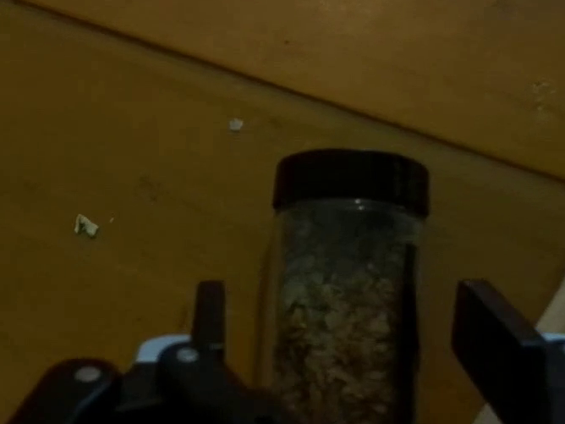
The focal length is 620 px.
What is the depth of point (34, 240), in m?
0.210
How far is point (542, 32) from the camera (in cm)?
20.7
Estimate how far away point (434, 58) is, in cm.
20.9
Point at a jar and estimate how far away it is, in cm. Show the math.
Position in the image: (337, 368)
Edges: (267, 291), (414, 301)
Apparent span = √((414 − 267)² + (301 − 291)²) = 147 px
Real span ≈ 4.0 cm
Distance = focal length × real span / apparent span = 620 × 4.0 / 147 = 16.9 cm
